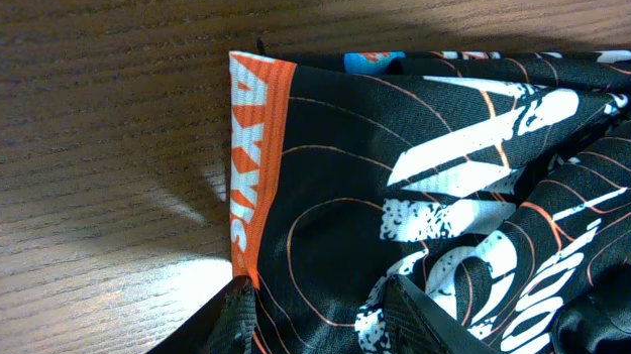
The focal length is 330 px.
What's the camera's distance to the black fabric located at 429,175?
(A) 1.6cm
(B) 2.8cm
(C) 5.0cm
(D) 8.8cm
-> (D)
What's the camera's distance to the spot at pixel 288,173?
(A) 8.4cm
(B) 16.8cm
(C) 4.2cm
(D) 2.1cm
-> (A)
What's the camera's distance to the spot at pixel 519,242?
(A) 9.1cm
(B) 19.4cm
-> (A)
